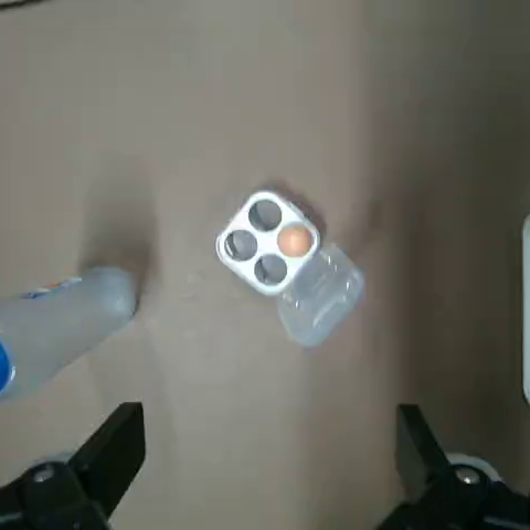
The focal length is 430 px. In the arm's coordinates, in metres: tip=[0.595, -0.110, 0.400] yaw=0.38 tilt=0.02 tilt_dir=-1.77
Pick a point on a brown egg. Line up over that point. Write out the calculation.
Brown egg: at (295, 240)
Spot straight below the gripper: (296, 271)
Gap right in the picture ≈ -0.001 m
Gap up in the picture ≈ 0.038 m
Picture right, in the arm's axes = (cos(yaw), sin(yaw)) = (cos(0.38), sin(0.38)) = (0.929, 0.371)
Picture up, in the arm's axes = (-sin(yaw), cos(yaw)) = (-0.371, 0.929)
Move = gap right · picture right + gap up · picture up = -0.001 · (0.929, 0.371) + 0.038 · (-0.371, 0.929) = (-0.015, 0.035) m
New position = tip + move = (0.595, -0.110) + (-0.015, 0.035) = (0.580, -0.075) m
Length of the move = √((-0.015)² + 0.035²) = 0.038 m
Lined up to begin with (within 0.02 m)? 0.038 ≥ 0.02, so no
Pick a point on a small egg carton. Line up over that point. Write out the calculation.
Small egg carton: at (247, 248)
Spot straight below the gripper: (296, 271)
Gap right in the picture ≈ -0.061 m
Gap up in the picture ≈ 0.025 m
Picture right, in the arm's axes = (cos(yaw), sin(yaw)) = (cos(0.38), sin(0.38)) = (0.929, 0.371)
Picture up, in the arm's axes = (-sin(yaw), cos(yaw)) = (-0.371, 0.929)
Move = gap right · picture right + gap up · picture up = -0.061 · (0.929, 0.371) + 0.025 · (-0.371, 0.929) = (-0.066, 0.001) m
New position = tip + move = (0.595, -0.110) + (-0.066, 0.001) = (0.529, -0.109) m
Length of the move = √((-0.066)² + 0.001²) = 0.066 m
Lined up to begin with (within 0.02 m)? 0.066 ≥ 0.02, so no
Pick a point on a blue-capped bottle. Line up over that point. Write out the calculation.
Blue-capped bottle: at (2, 348)
Spot straight below the gripper: (296, 271)
Gap right in the picture ≈ -0.227 m
Gap up in the picture ≈ -0.035 m
Picture right, in the arm's axes = (cos(yaw), sin(yaw)) = (cos(0.38), sin(0.38)) = (0.929, 0.371)
Picture up, in the arm's axes = (-sin(yaw), cos(yaw)) = (-0.371, 0.929)
Move = gap right · picture right + gap up · picture up = -0.227 · (0.929, 0.371) + (-0.035) · (-0.371, 0.929) = (-0.198, -0.117) m
New position = tip + move = (0.595, -0.110) + (-0.198, -0.117) = (0.397, -0.227) m
Length of the move = √((-0.198)² + (-0.117)²) = 0.230 m
Lined up to begin with (within 0.02 m)? 0.230 ≥ 0.02, so no
